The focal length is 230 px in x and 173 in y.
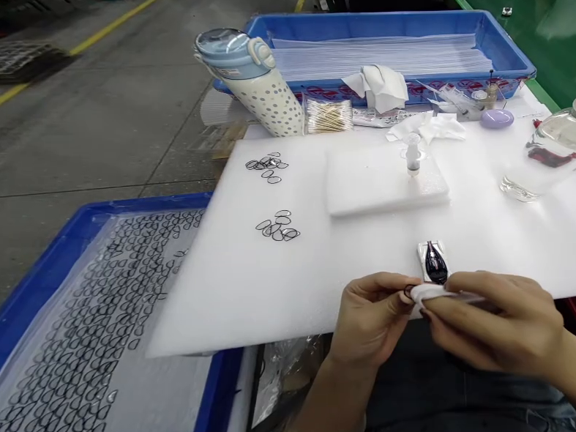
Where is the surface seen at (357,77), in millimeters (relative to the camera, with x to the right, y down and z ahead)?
(93, -300, 367)

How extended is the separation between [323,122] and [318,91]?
0.07 meters

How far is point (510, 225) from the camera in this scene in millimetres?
209

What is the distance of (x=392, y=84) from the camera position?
33.8 cm

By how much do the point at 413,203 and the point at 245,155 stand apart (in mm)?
298

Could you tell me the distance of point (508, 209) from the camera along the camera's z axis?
0.717ft

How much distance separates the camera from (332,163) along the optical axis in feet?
1.07

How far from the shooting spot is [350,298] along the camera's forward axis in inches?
8.70

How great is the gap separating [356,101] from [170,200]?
504mm

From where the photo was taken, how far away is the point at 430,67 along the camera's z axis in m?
0.43

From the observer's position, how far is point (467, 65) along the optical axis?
1.290 feet

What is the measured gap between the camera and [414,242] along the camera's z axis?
262 mm

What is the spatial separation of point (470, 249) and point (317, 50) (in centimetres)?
71.3

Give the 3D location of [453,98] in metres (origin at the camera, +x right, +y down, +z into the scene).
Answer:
(0.246, -0.266, 0.309)

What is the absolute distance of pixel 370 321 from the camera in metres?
0.19

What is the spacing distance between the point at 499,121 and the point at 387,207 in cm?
28.7

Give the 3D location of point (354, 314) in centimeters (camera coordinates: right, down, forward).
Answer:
(5.0, 11.1, 20.6)
